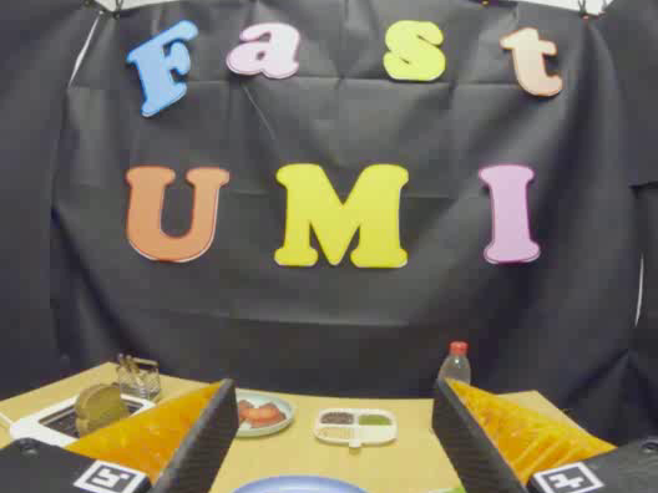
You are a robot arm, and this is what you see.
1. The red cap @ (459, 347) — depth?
27.4 inches
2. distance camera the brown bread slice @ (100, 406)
15.7 inches
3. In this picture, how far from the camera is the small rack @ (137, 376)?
29.1 inches
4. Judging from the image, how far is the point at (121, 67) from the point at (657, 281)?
72.2 inches
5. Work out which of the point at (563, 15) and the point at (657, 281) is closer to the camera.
the point at (657, 281)
